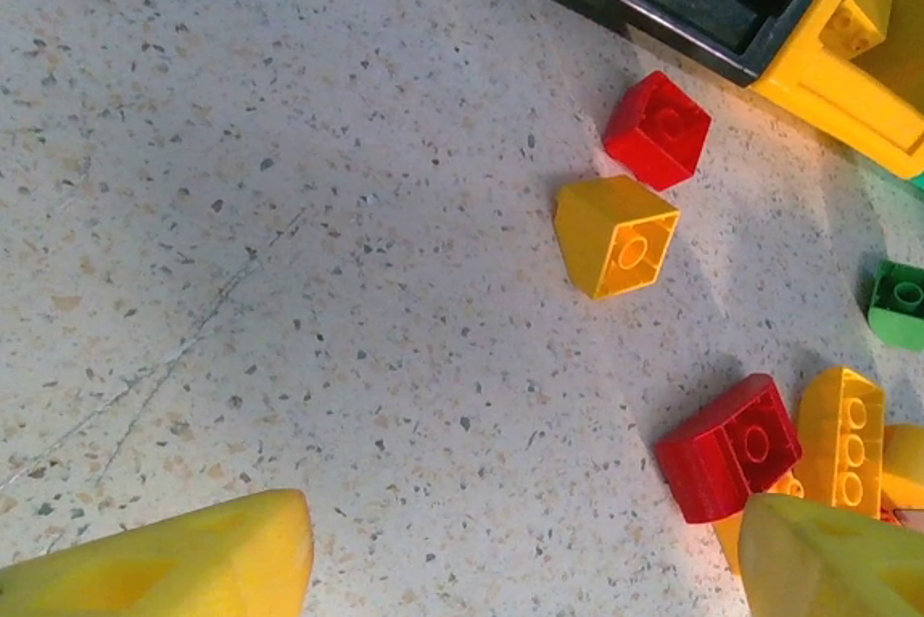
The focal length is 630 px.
Measured from the camera, the tilted red brick at <728, 447> is 21.9 centimetres away.
The span of the small yellow brick at <615, 237> from edge to edge is 4.2 centimetres.
Side to side, the width of the small red brick at <659, 128> is about 4.0 centimetres.
distance from the long yellow brick at <841, 422> to the tilted red brick at <728, 447> is roughly 7.0 centimetres
When the small red brick at <659, 128> and the green brick at <910, 305> are compared by distance to the camera, the closer is the small red brick.
